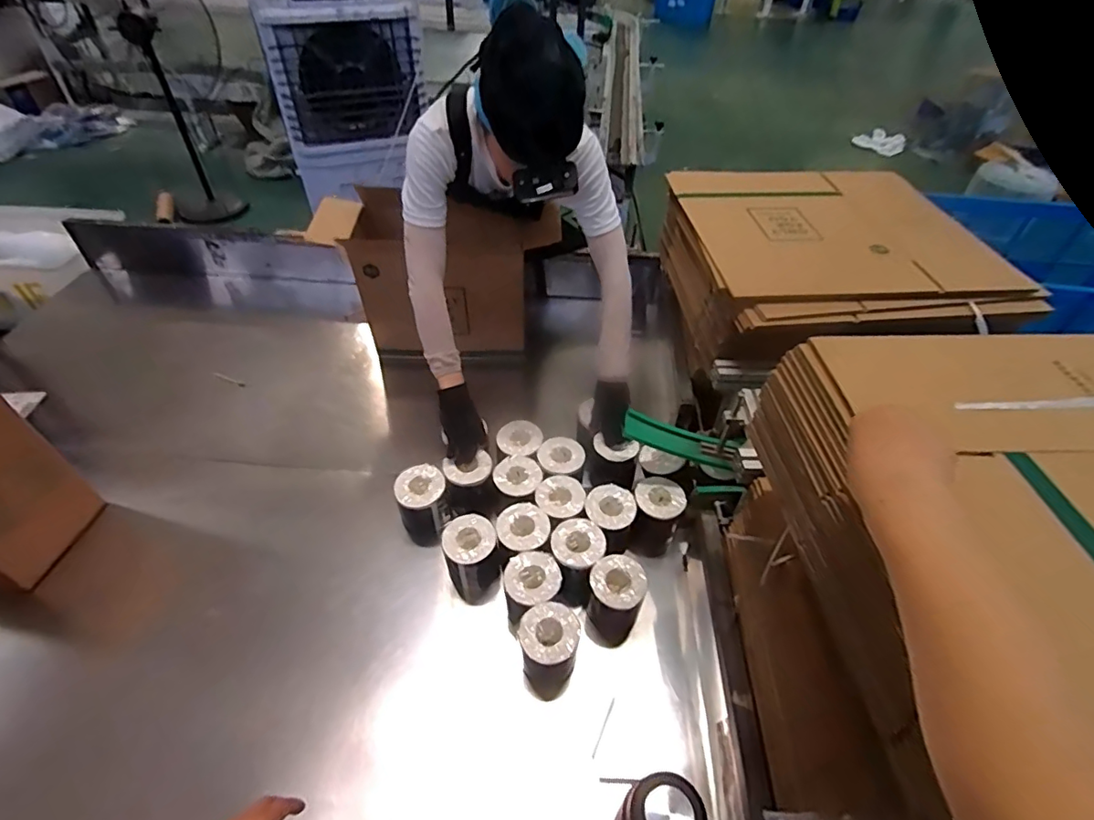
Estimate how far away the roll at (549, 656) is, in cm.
88.6
